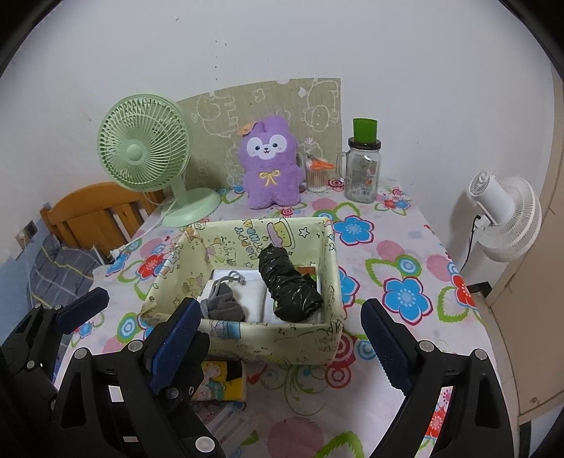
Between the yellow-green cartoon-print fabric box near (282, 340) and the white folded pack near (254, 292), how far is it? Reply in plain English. The vector from the white folded pack near (254, 292) to the yellow-green cartoon-print fabric box near (282, 340) has a length of 11.8 centimeters.
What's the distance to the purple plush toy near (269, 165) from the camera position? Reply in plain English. Along the camera's viewing axis, the purple plush toy near (269, 165) is 44.9 centimeters out.
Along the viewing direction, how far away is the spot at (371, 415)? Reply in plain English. The spot at (371, 415) is at a depth of 15.9 centimeters.
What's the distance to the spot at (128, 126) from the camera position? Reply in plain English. The image puts the spot at (128, 126) at a depth of 29.0 centimeters.
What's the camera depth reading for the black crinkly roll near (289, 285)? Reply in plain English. Measured from the camera, the black crinkly roll near (289, 285) is 23.5 centimeters away.
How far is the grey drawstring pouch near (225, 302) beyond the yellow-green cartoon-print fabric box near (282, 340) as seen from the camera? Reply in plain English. Depth-wise, the grey drawstring pouch near (225, 302) exceeds the yellow-green cartoon-print fabric box near (282, 340) by 5.7 centimeters.
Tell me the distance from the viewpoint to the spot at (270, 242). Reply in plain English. The z-distance from the camera to the spot at (270, 242) is 29.4 centimeters.
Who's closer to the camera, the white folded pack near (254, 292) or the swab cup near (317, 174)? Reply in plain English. Measured from the camera, the closer of the white folded pack near (254, 292) and the swab cup near (317, 174) is the white folded pack.
